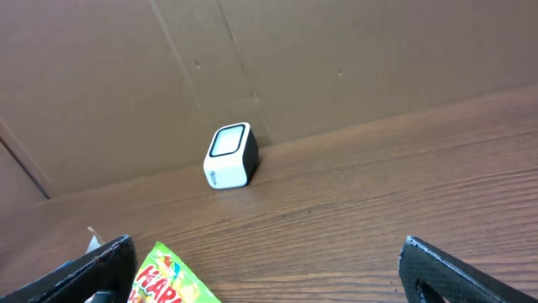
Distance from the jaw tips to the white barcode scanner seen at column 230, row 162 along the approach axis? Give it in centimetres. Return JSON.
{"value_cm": 38.7}
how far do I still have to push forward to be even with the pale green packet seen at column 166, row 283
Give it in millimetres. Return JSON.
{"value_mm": 152}
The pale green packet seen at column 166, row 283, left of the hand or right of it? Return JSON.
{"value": "left"}
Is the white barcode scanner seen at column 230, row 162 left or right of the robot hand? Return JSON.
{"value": "left"}
